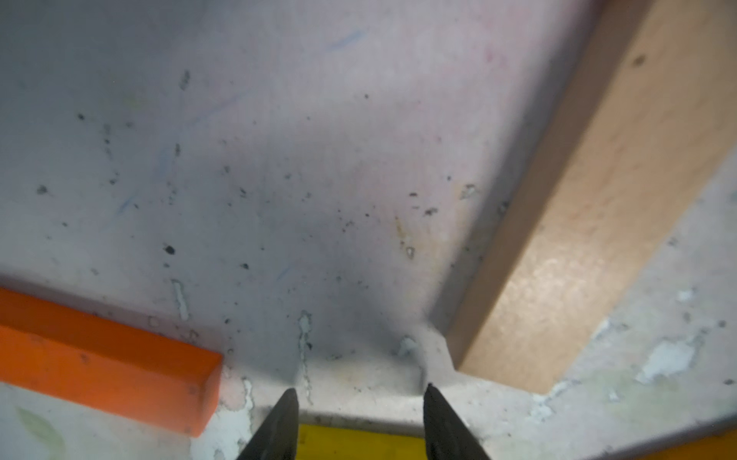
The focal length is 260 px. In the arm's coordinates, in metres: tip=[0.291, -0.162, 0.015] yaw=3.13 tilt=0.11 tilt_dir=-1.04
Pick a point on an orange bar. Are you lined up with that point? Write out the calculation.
Orange bar: pixel (99, 358)
Where the gripper would land: (361, 385)
Offset right in the picture ≈ -0.086 m
Offset up in the picture ≈ 0.019 m
Picture right, in the arm's axes = (cos(yaw), sin(yaw)) = (cos(3.13), sin(3.13)) = (-1.000, 0.012)
Picture up, in the arm's axes = (-sin(yaw), cos(yaw)) = (-0.012, -1.000)
Move = offset right × picture right + offset up × picture up = -0.086 × (-1.000, 0.012) + 0.019 × (-0.012, -1.000) = (0.086, -0.020) m
Goal = tip + move = (0.291, -0.162) + (0.086, -0.020) = (0.377, -0.182) m
Length of the move = √(0.086² + (-0.020)²) = 0.088 m
Lined up (within 0.02 m)? 0.088 ≥ 0.02, so no
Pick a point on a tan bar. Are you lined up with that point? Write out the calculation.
Tan bar: pixel (599, 199)
Where the gripper would land: (361, 385)
Offset right in the picture ≈ 0.051 m
Offset up in the picture ≈ 0.071 m
Picture right, in the arm's axes = (cos(yaw), sin(yaw)) = (cos(3.13), sin(3.13)) = (-1.000, 0.012)
Picture up, in the arm's axes = (-sin(yaw), cos(yaw)) = (-0.012, -1.000)
Move = offset right × picture right + offset up × picture up = 0.051 × (-1.000, 0.012) + 0.071 × (-0.012, -1.000) = (-0.052, -0.070) m
Goal = tip + move = (0.291, -0.162) + (-0.052, -0.070) = (0.239, -0.232) m
Length of the move = √((-0.052)² + (-0.070)²) = 0.087 m
Lined up (within 0.02 m)? 0.087 ≥ 0.02, so no
